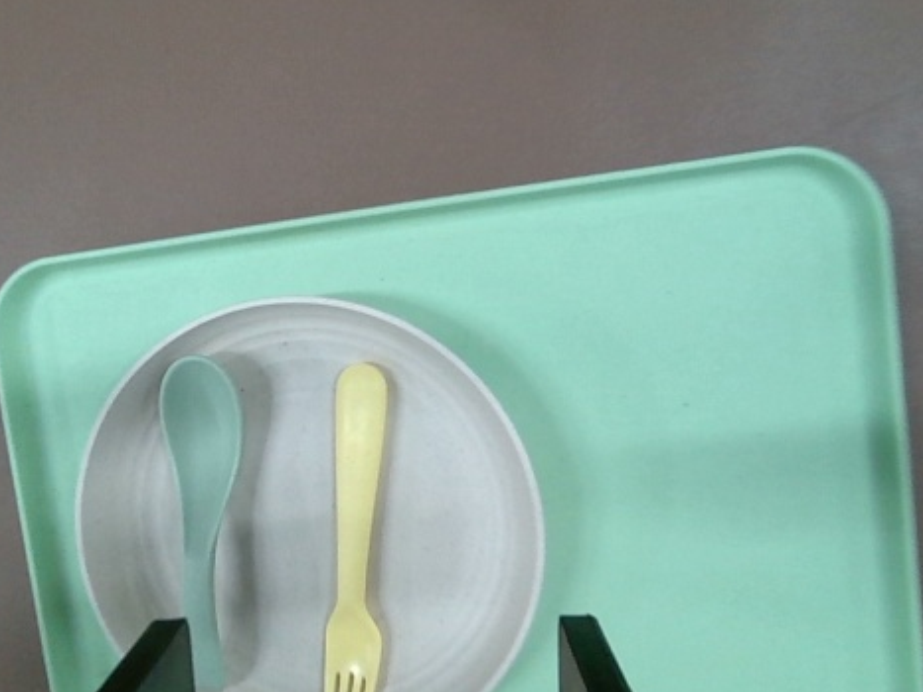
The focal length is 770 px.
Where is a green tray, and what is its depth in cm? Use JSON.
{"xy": [682, 329], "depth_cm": 31.1}
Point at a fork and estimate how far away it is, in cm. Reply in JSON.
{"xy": [352, 637], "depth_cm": 33.0}
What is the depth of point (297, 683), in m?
0.340
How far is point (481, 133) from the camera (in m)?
0.316
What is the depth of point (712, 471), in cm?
31.4
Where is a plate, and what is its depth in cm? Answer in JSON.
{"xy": [457, 536], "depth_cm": 32.8}
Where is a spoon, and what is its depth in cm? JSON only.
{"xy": [198, 394], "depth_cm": 32.7}
